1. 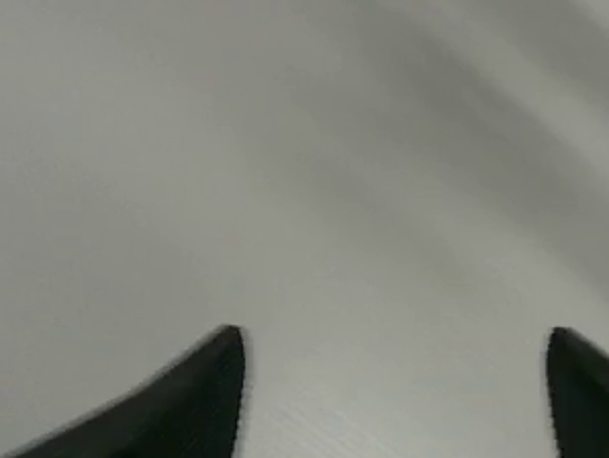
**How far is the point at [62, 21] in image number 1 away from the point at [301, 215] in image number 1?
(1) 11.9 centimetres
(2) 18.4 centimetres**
2

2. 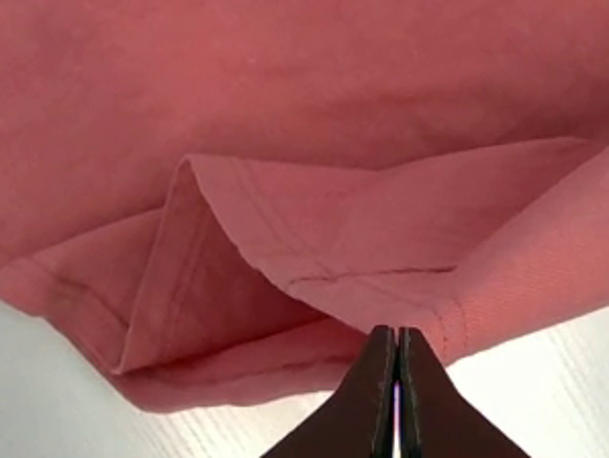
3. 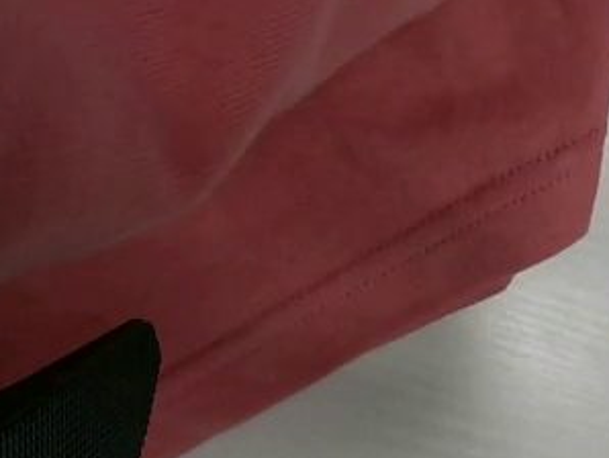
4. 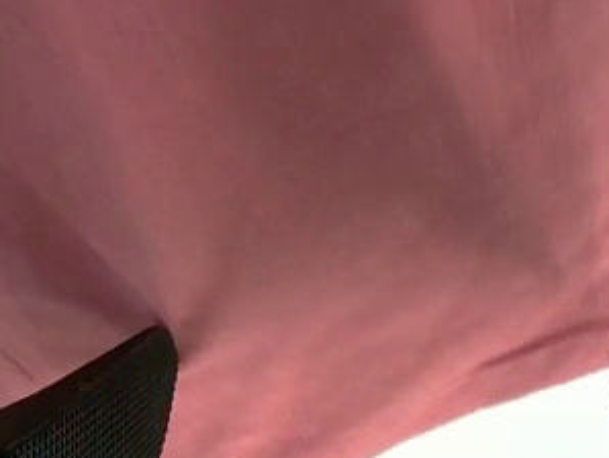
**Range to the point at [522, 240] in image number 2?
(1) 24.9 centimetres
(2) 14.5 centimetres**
1

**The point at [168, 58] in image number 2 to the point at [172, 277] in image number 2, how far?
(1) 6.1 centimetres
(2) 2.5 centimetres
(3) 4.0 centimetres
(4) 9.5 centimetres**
4

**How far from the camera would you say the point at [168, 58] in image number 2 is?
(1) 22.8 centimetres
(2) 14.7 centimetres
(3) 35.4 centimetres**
3

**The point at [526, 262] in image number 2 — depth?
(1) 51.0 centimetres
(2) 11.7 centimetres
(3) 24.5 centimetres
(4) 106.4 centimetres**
3

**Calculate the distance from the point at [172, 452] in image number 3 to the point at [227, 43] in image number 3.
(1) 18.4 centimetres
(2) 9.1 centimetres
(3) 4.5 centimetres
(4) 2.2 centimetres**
2

